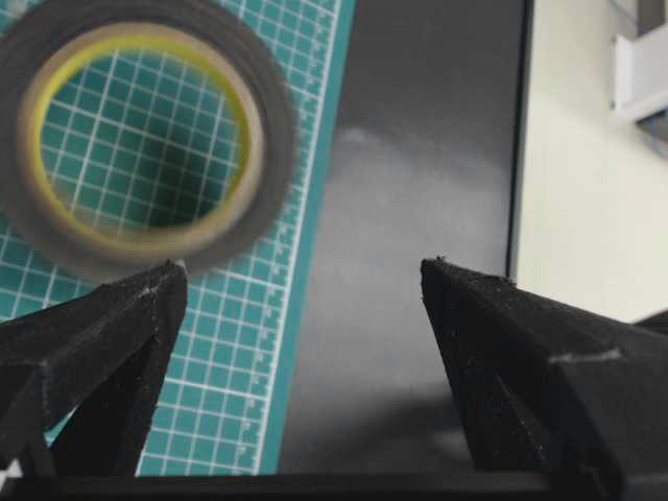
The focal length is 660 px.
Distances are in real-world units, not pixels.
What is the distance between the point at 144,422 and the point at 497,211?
0.944ft

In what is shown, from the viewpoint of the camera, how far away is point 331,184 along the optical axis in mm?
333

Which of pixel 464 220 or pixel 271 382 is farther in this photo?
pixel 464 220

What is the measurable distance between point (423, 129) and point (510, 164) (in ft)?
0.214

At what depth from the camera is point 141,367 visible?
0.441 feet

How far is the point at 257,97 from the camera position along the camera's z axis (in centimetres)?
28.5

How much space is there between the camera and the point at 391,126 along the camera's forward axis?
359 millimetres

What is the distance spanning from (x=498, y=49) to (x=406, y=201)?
0.132 meters

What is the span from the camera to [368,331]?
32.6 centimetres

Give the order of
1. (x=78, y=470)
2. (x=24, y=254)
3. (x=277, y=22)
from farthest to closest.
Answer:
(x=277, y=22)
(x=24, y=254)
(x=78, y=470)

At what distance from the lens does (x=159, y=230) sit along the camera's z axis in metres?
0.282

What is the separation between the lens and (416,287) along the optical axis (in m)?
0.345

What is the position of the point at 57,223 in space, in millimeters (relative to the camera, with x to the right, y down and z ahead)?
(-86, -7, 218)

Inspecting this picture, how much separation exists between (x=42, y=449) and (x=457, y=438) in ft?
0.927

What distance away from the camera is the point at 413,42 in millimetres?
379

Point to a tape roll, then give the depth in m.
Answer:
(136, 244), 0.233 m

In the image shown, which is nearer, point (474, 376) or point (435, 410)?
point (474, 376)

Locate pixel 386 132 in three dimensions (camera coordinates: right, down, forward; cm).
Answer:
(3.5, -6.1, 35.6)
